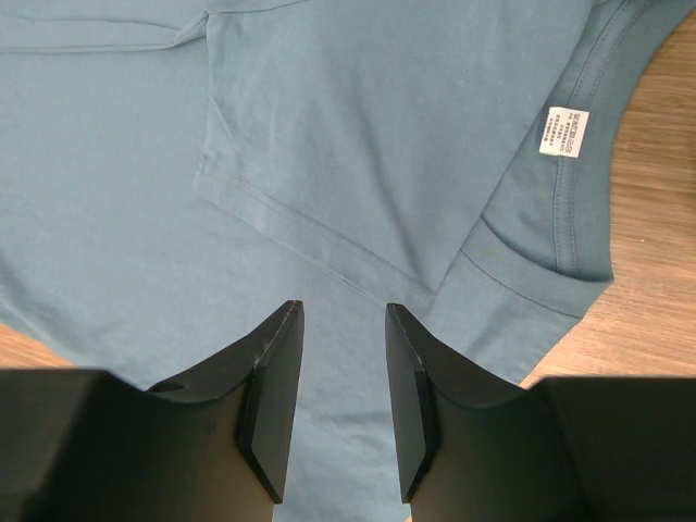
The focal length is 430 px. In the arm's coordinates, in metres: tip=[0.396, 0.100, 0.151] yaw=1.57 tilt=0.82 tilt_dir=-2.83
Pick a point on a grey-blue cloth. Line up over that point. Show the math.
Grey-blue cloth: pixel (332, 154)
Where the gripper would land: (409, 267)
Error right in the image ≈ -0.053 m
Error up in the image ≈ 0.073 m
Image right, in the arm's axes = (cos(yaw), sin(yaw)) = (cos(1.57), sin(1.57)) = (0.001, 1.000)
Image up, in the arm's axes = (-sin(yaw), cos(yaw)) = (-1.000, 0.001)
Move = error right × image right + error up × image up = -0.053 × (0.001, 1.000) + 0.073 × (-1.000, 0.001) = (-0.073, -0.053) m
Goal = tip + move = (0.396, 0.100) + (-0.073, -0.053) = (0.323, 0.047) m
Distance to move = √((-0.073)² + (-0.053)²) = 0.090 m
Already lined up (within 0.02 m)? 0.090 ≥ 0.02, so no
